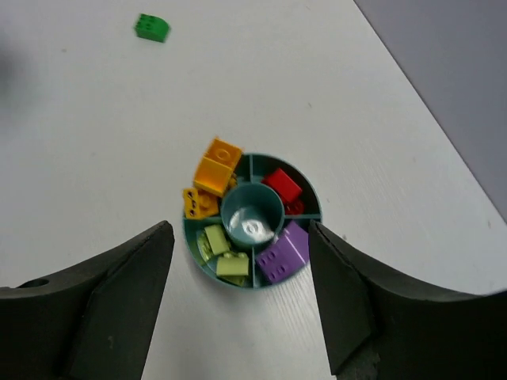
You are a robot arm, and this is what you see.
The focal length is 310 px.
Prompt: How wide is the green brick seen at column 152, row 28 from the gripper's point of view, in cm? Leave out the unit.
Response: 3.7

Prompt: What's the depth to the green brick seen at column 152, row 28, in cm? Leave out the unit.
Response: 49.4

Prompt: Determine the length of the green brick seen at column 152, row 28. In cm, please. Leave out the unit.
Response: 5.2

